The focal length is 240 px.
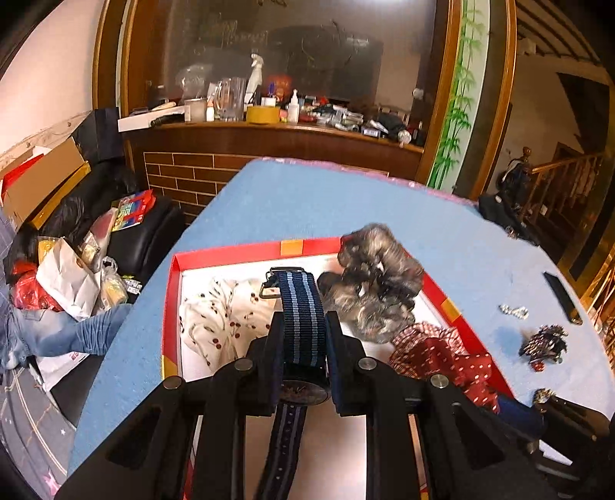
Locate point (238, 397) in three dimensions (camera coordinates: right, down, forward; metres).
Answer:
(-0.022, 0.045, 0.064)

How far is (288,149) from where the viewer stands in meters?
0.685

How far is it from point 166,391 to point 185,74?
3.816 ft

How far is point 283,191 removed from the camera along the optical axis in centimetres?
42.4

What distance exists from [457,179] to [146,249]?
4.071 feet

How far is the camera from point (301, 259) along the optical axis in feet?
0.868

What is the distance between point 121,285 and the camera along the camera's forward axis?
22.58 inches

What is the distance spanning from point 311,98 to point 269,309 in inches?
32.67

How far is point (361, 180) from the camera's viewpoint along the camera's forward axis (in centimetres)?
52.3

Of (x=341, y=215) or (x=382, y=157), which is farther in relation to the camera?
(x=382, y=157)

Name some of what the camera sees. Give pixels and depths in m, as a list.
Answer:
- striped watch (300, 319): 0.112 m

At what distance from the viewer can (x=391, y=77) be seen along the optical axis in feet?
2.053

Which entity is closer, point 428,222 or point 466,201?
point 428,222

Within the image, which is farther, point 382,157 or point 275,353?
point 382,157

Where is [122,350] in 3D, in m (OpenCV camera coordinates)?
(-0.165, 0.084, 0.153)

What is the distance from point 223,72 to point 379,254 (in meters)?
0.978

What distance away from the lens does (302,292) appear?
4.76 inches

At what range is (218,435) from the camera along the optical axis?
4.6cm
